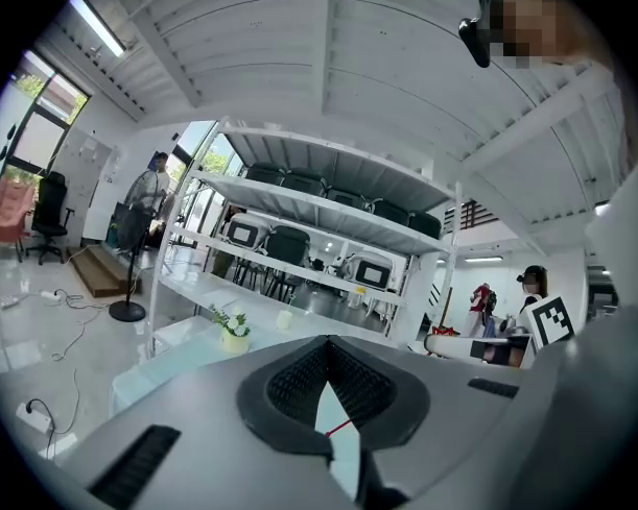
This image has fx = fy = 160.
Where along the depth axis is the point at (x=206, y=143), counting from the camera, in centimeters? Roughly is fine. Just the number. 94
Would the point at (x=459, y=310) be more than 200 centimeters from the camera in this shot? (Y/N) Y
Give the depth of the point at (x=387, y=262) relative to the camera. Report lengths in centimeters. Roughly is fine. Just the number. 106
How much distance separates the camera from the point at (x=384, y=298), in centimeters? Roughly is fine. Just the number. 86
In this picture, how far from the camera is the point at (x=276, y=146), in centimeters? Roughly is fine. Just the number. 109
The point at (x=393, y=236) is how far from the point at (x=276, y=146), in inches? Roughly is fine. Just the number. 45
